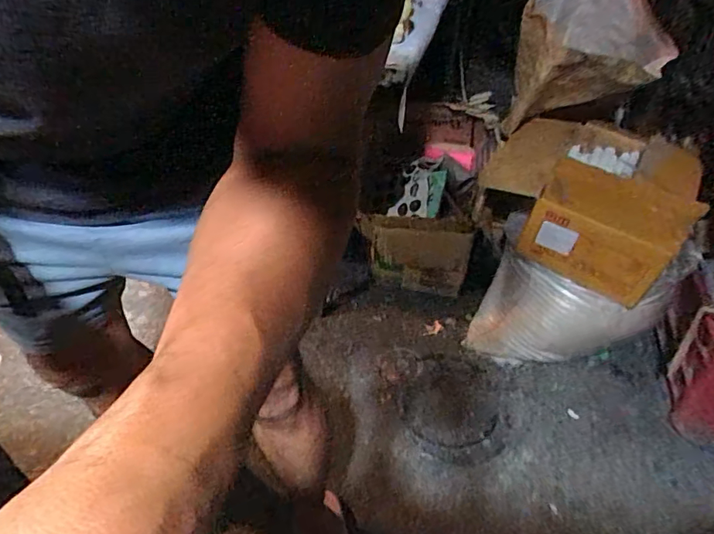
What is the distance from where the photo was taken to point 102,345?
652 mm

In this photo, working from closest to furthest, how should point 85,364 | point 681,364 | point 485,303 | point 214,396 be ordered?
point 214,396, point 85,364, point 681,364, point 485,303

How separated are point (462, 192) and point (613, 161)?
354 millimetres

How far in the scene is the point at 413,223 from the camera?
4.037 ft

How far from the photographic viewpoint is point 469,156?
135.0 centimetres

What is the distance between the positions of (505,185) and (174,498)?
1.048 meters

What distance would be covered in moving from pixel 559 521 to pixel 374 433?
1.232ft

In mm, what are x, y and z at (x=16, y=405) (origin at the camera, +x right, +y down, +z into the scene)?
(-764, 311, 1101)

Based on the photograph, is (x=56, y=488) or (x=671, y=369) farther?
(x=671, y=369)

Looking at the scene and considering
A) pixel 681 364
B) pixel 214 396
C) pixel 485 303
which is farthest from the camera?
pixel 485 303

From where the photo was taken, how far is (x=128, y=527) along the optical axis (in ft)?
0.442

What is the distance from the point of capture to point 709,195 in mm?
1006

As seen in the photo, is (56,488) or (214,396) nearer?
(56,488)

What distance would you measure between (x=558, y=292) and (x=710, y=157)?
0.403 metres

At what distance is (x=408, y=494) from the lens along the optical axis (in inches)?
39.55

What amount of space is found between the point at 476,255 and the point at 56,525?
4.009 ft

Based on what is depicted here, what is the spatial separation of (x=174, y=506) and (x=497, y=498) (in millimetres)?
985

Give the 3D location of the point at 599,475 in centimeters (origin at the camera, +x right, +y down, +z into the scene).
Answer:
(46.8, 40.5, 101.5)

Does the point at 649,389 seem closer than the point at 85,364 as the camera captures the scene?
No

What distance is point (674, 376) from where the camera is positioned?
43.56 inches

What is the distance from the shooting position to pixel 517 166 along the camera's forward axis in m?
1.078

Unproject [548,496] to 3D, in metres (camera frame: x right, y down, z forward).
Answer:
(0.362, 0.436, 0.990)

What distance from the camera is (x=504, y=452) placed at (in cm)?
105.4
